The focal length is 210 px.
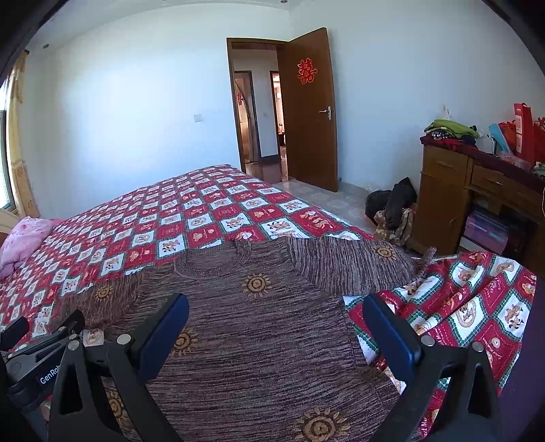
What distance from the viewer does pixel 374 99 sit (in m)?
1.477

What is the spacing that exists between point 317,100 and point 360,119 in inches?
22.94

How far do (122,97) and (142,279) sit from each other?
6.963 ft

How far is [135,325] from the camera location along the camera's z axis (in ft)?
0.911

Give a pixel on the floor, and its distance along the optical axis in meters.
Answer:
(353, 205), 1.979 meters

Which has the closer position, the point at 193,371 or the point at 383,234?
the point at 193,371

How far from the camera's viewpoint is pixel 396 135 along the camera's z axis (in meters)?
1.473

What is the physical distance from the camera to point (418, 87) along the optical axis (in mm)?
1037

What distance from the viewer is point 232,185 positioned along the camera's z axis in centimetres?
89.9

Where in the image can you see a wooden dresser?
(477, 190)

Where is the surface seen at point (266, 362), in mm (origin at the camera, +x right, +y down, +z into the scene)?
(-11, 166, 232)

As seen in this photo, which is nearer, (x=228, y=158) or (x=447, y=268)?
(x=447, y=268)

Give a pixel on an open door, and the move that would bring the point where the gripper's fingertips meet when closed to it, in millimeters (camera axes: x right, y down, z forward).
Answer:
(309, 108), offset (409, -1519, 2005)

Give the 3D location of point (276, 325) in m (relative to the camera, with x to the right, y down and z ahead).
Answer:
(0.002, 0.132, 0.280)

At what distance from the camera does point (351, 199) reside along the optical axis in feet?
6.978

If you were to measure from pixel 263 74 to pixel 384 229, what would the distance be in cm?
310.4

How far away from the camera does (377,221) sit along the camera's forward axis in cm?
138.5

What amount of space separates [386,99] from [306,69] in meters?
1.086

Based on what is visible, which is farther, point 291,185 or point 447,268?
point 291,185

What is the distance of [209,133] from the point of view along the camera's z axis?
2.025 metres
